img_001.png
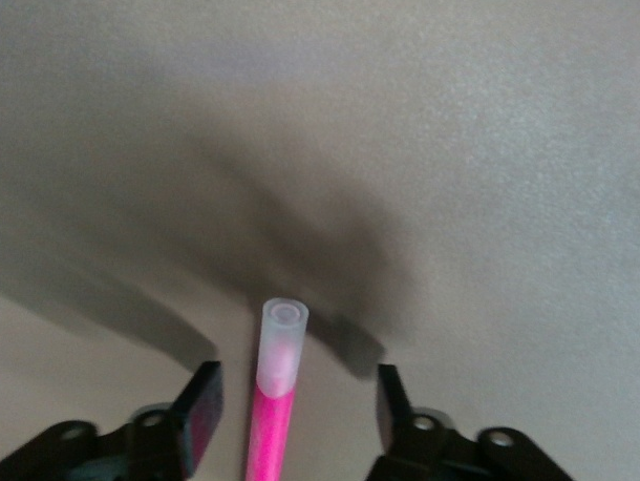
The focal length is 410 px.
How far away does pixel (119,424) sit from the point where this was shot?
18.1 cm
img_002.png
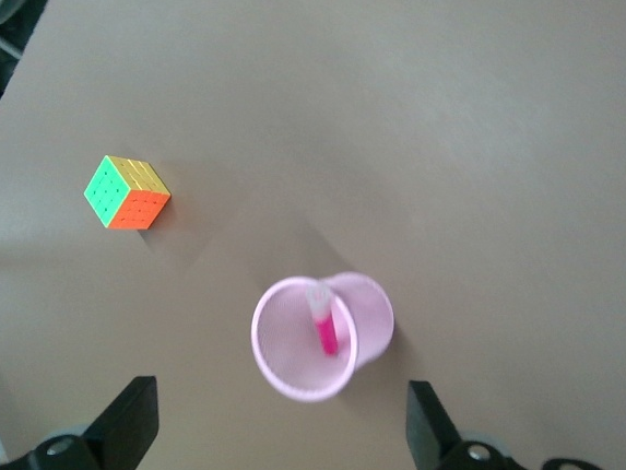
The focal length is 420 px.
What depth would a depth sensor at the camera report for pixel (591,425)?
30.4 cm
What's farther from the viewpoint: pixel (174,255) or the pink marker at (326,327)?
Pixel (174,255)
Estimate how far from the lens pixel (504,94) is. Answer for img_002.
33.3 cm
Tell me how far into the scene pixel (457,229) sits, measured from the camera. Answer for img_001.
12.5 cm
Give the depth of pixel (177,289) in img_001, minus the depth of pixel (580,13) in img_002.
-16.9 cm
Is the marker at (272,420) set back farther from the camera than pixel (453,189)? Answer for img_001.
Yes
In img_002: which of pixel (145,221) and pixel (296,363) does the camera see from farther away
Pixel (145,221)
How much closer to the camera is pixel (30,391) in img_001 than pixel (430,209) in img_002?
18.9 cm
